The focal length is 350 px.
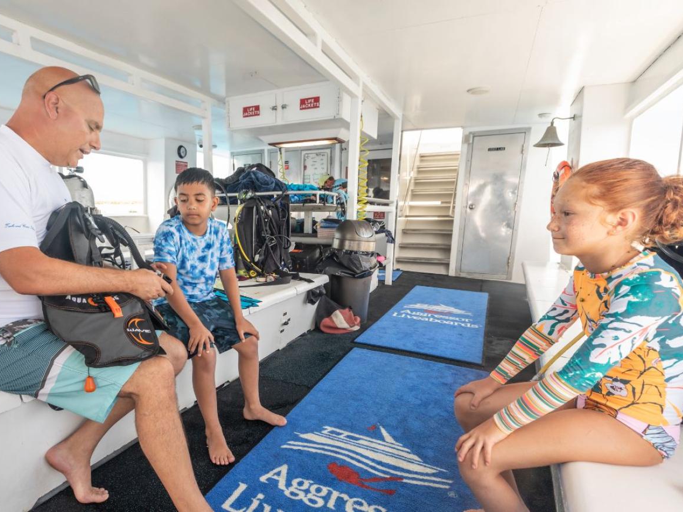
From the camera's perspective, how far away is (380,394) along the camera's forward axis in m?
2.07

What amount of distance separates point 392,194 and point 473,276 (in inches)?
84.1

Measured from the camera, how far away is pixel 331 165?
6.28 meters

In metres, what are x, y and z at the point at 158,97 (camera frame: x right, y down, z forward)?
(-1.85, -1.60, 3.46)

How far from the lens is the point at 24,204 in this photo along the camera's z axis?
961 millimetres

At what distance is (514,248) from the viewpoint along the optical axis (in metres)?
5.91

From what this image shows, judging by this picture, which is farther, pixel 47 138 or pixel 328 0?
pixel 328 0

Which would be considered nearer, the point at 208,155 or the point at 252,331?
the point at 252,331

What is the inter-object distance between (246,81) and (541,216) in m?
4.85

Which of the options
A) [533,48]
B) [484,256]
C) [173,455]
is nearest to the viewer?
[173,455]

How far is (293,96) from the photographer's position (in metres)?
3.98

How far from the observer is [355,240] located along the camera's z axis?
127 inches

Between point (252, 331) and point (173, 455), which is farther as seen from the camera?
point (252, 331)

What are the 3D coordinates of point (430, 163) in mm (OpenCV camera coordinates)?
(1954, -2039, 7851)

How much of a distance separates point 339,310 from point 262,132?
104 inches

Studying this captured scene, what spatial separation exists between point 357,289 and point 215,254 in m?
1.76

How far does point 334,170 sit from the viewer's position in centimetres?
632

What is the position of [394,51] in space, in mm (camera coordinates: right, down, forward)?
(464, -1829, 3156)

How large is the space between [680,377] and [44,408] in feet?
6.29

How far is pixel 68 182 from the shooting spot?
3161mm

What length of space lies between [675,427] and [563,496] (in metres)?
0.32

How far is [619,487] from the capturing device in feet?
2.69

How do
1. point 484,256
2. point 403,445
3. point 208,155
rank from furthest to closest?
point 484,256, point 208,155, point 403,445
